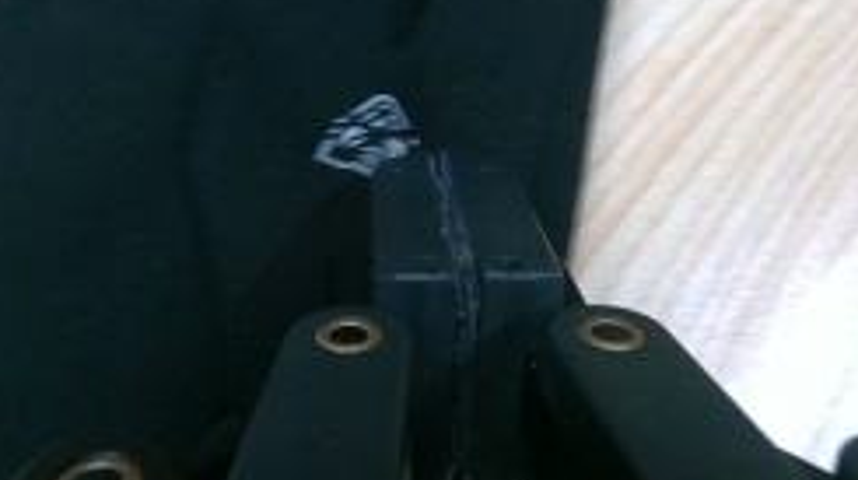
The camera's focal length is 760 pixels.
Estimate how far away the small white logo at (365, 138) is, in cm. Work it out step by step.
Real size ≈ 1.3 cm
Edge pixels: (326, 163), (404, 116)
Apparent size = √((404 - 326)² + (163 - 116)²) = 91 px
Distance from the camera = focal length × real size / apparent size = 760 × 1.3 / 91 = 10.9 cm
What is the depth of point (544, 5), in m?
0.119
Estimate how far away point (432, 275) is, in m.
0.082
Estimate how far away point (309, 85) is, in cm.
11.2
